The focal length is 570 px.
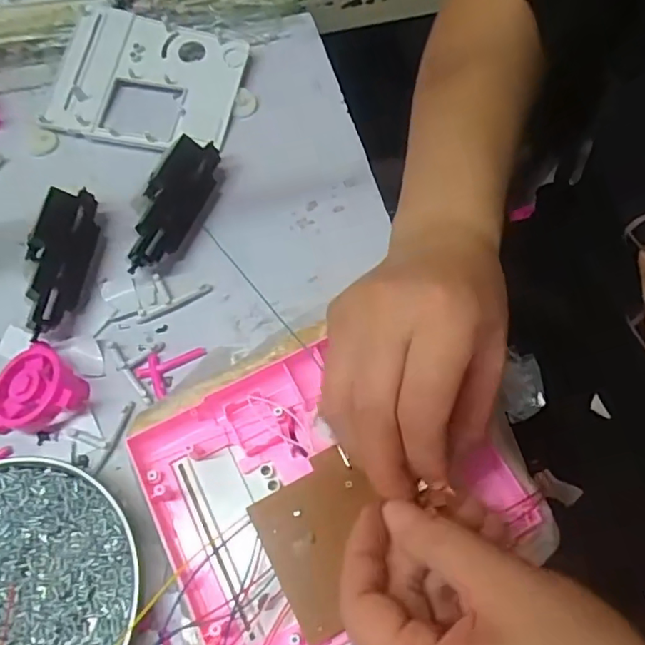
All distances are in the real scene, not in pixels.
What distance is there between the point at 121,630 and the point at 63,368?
146mm

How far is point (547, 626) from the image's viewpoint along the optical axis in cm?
17.9

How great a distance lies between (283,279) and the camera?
0.378m

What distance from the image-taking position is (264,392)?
0.303 meters

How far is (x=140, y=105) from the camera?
0.443m

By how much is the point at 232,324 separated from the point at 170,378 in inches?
2.00

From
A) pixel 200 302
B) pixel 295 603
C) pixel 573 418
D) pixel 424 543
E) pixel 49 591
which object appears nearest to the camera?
pixel 424 543

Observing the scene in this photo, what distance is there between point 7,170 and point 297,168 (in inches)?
8.34

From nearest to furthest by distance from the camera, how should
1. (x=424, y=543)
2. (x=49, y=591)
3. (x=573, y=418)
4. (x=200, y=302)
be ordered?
(x=424, y=543), (x=49, y=591), (x=200, y=302), (x=573, y=418)

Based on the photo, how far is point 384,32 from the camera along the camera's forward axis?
54.9 centimetres

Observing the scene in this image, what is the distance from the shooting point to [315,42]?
47.5 centimetres

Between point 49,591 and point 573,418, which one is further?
point 573,418

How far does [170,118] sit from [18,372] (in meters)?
0.215

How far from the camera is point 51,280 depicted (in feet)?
1.189

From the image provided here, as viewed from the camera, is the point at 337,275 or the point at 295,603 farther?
the point at 337,275

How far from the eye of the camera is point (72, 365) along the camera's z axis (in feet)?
1.163

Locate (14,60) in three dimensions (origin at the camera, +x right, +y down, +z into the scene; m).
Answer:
(-0.248, -0.211, 0.464)

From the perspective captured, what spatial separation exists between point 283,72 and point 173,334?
0.780ft

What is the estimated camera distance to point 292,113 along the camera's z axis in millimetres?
446

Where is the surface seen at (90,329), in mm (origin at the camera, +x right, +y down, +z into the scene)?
(-146, 5, 363)

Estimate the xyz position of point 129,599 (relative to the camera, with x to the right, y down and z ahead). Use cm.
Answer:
(-9.7, 13.9, 28.8)

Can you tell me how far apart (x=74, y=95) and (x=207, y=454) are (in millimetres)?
305

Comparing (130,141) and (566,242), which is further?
(130,141)
